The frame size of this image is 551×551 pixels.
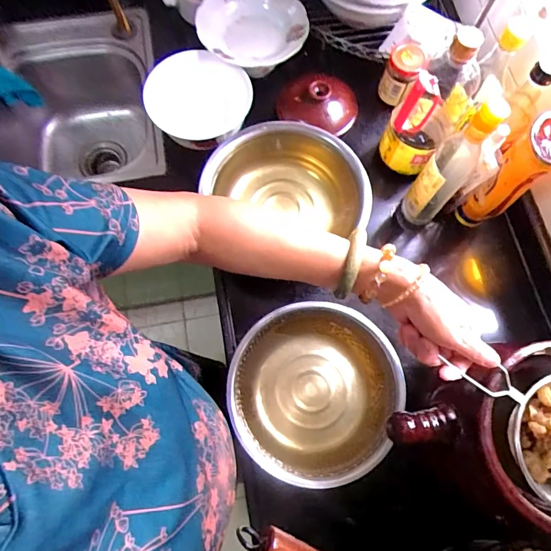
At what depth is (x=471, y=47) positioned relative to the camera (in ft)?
1.648

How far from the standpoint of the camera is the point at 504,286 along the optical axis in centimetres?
73.9

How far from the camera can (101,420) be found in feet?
0.820

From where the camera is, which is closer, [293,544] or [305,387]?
[293,544]

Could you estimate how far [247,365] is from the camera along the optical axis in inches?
23.35

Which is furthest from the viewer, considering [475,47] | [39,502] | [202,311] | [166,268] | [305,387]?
[202,311]

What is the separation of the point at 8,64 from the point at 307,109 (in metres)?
0.723

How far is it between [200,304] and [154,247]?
4.099 ft

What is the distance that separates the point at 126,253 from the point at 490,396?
1.252 feet

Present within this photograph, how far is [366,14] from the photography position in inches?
28.87

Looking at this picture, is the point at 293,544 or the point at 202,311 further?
the point at 202,311

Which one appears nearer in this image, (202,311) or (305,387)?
(305,387)

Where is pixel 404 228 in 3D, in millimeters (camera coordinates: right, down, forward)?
(241, -88, 742)

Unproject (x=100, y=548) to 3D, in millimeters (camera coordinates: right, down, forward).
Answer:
(-102, 160, 232)

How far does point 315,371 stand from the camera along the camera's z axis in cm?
61.6

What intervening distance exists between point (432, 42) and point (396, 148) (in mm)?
229

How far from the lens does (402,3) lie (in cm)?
69.2

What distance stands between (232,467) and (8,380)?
27.6 centimetres

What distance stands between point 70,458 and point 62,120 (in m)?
1.018

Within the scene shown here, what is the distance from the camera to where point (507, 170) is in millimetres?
565

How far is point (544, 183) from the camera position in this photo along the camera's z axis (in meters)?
0.623

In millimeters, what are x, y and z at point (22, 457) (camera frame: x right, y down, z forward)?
(-128, 91, 200)

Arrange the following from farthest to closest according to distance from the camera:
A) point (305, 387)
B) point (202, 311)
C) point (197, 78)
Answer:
point (202, 311) → point (197, 78) → point (305, 387)
